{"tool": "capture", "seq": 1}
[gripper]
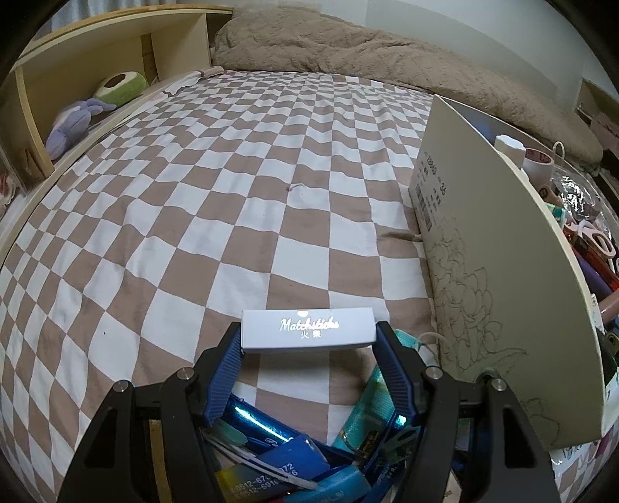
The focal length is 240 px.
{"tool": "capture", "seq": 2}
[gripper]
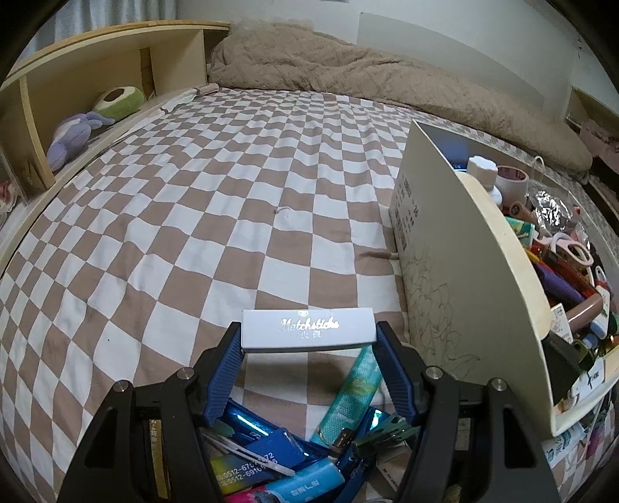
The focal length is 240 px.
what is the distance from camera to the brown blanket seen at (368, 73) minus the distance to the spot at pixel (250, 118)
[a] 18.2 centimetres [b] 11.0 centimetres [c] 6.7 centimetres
a
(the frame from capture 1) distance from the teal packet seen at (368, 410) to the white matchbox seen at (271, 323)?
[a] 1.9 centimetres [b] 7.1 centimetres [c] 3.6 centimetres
b
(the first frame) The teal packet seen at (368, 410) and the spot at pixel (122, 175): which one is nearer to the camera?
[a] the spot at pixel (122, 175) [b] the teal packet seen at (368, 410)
b
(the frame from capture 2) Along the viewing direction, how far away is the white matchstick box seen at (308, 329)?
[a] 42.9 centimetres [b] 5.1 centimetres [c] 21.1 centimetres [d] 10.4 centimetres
d
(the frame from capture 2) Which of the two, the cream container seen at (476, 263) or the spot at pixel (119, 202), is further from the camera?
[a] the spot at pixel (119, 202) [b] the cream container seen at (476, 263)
a
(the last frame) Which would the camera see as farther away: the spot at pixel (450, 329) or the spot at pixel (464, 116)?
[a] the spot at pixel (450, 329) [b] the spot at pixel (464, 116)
b
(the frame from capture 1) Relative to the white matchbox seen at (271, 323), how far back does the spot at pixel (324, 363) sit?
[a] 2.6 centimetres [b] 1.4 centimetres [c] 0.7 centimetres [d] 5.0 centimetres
a
